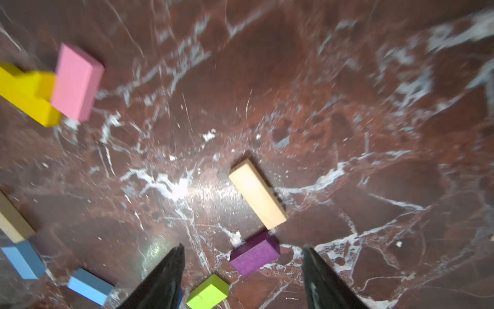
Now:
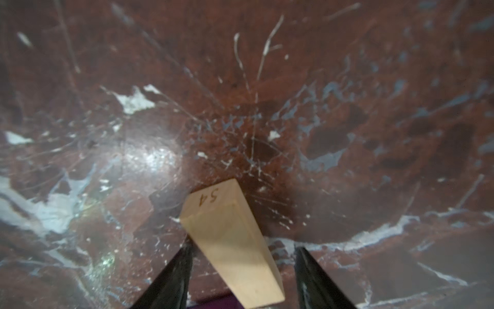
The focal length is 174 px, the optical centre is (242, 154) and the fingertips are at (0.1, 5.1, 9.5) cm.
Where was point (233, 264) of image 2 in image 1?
[254, 197]
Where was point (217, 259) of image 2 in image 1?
[246, 195]
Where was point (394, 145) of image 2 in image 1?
[311, 128]
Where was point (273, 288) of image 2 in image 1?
[278, 213]
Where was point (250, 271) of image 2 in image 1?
[263, 201]
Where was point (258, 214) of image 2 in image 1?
[262, 174]
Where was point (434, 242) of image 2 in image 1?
[369, 176]
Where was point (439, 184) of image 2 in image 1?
[346, 141]
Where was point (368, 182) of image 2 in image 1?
[308, 148]
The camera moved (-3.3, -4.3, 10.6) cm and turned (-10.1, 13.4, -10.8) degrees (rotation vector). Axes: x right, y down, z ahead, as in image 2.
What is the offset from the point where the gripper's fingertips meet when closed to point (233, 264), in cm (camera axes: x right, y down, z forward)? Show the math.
Match in image 1: (254, 197)
Lens distortion: small
With the camera's turn undone = (254, 197) rotated by (10.1, -13.4, 10.8) degrees = (208, 164)
Disparity in y = 164 − 264 = -100 px
Pixels from centre = 164 − 154 = 10 px
Depth = (focal length × move down − pixels from centre × move ahead) ÷ disparity = (174 × (-4.3) − 10 × 10.6) ÷ (-100) = (-748.2 − 106) ÷ (-100) = -854.2 ÷ (-100) = 8.5 cm
Right of the camera ≈ -0.5 cm
Down from the camera ≈ 5.1 cm
Offset = (right, down, depth) − fingertips = (-0.5, 5.1, 8.5) − (0.1, 5.1, 9.5) = (-0.6, 0.0, -1.0) cm
Between the fingers? yes
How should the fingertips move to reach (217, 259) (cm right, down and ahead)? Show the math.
Match in image 1: (246, 195)
Lens distortion: small
With the camera's turn undone = (246, 195) rotated by (10.1, -13.4, 10.8) degrees = (200, 160)
Disparity in y = 160 − 259 = -99 px
Pixels from centre = 160 − 154 = 6 px
Depth = (focal length × move down − pixels from centre × move ahead) ÷ disparity = (174 × (-4.3) − 6 × 10.6) ÷ (-99) = (-748.2 − 63.6) ÷ (-99) = -811.8 ÷ (-99) = 8.2 cm
Right of the camera ≈ -1.2 cm
Down from the camera ≈ 4.6 cm
Offset = (right, down, depth) − fingertips = (-1.2, 4.6, 8.2) − (0.1, 5.1, 9.5) = (-1.3, -0.5, -1.3) cm
Between the fingers? yes
